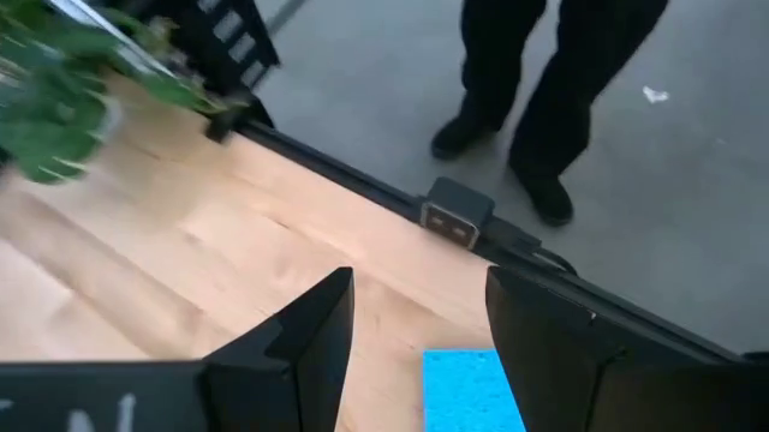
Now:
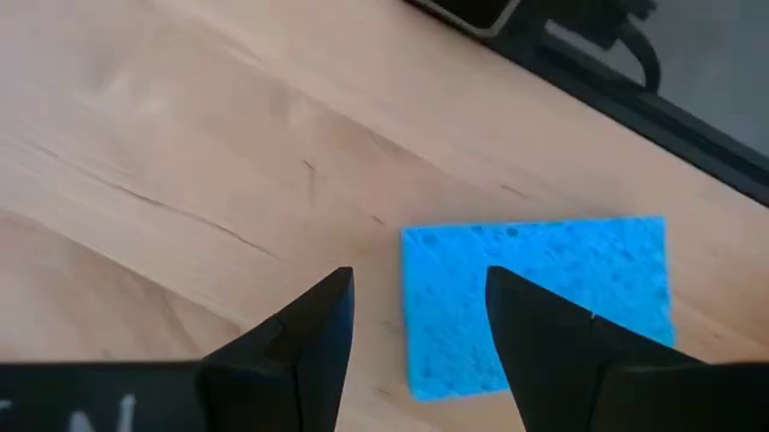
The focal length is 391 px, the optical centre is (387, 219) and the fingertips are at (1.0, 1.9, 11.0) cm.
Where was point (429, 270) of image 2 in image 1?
[435, 375]
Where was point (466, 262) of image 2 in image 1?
[455, 371]
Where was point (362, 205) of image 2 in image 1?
[402, 338]
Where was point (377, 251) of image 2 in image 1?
[410, 364]
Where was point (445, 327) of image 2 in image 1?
[443, 407]
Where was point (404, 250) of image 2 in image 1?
[423, 363]
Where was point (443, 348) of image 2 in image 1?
[443, 419]
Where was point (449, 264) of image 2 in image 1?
[446, 372]
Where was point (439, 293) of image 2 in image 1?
[440, 388]
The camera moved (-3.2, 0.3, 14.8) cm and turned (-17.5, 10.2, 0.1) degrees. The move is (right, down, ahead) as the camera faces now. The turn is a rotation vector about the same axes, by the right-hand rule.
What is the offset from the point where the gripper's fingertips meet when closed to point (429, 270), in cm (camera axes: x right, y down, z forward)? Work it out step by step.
In image 1: (435, 375)
Lens distortion: small
With the camera's turn undone = (435, 375) rotated by (17.5, -10.2, -0.1) degrees = (364, 247)
Disparity in x = 364 − 429 = -65 px
Pixels from centre = 364 − 387 = -23 px
Depth = (focal length × move right − pixels from centre × move ahead) / disparity = (391 × (-3.2) − (-23) × 14.8) / (-65) = (-1251.2 − (-340.4)) / (-65) = -910.8 / (-65) = 14.0 cm
Right of the camera = (x − centre x) × depth / focal length = (429 − 387) × 14.0 / 391 = 1.5 cm
Down from the camera = (y − centre y) × depth / focal length = (270 − 219) × 14.0 / 391 = 1.8 cm
Offset = (right, down, depth) − fingertips = (1.5, 1.8, 14.0) − (1.0, 1.9, 11.0) = (0.5, -0.1, 3.0) cm
If I closed now, would that point be between the fingertips? no
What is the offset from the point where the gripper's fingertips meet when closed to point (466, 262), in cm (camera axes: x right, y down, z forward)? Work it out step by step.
In image 1: (455, 371)
Lens distortion: small
With the camera's turn undone = (455, 371) rotated by (17.5, -10.2, -0.1) degrees = (382, 243)
Disparity in x = 382 − 466 = -84 px
Pixels from centre = 382 − 387 = -5 px
Depth = (focal length × move right − pixels from centre × move ahead) / disparity = (391 × (-3.2) − (-5) × 14.8) / (-84) = (-1251.2 − (-74)) / (-84) = -1177.2 / (-84) = 14.0 cm
Right of the camera = (x − centre x) × depth / focal length = (466 − 387) × 14.0 / 391 = 2.8 cm
Down from the camera = (y − centre y) × depth / focal length = (262 − 219) × 14.0 / 391 = 1.5 cm
Offset = (right, down, depth) − fingertips = (2.8, 1.5, 14.0) − (1.0, 1.9, 11.0) = (1.8, -0.4, 3.0) cm
If I closed now, would that point be between the fingertips? no
